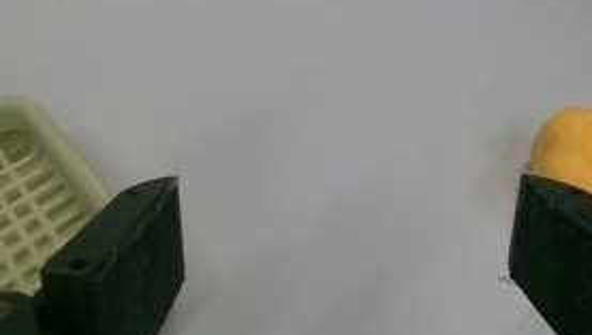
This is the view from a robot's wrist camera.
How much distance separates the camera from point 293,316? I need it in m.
0.176 m

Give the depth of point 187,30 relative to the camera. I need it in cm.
27.4 cm

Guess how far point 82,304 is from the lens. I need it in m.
0.065 m

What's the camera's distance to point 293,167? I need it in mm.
217 mm

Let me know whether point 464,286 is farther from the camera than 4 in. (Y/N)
Y

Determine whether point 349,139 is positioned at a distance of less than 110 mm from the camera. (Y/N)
N

